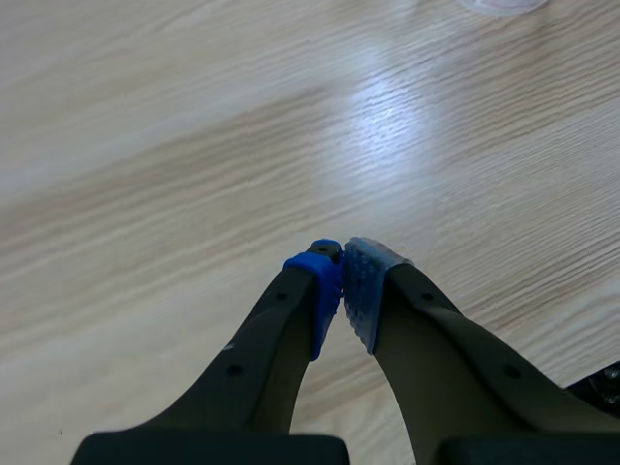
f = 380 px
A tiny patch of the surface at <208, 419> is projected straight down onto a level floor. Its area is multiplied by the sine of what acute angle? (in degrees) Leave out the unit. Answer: 31
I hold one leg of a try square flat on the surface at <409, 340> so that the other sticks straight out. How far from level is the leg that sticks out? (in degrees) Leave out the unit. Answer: 14
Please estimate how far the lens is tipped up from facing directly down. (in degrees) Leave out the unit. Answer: 15
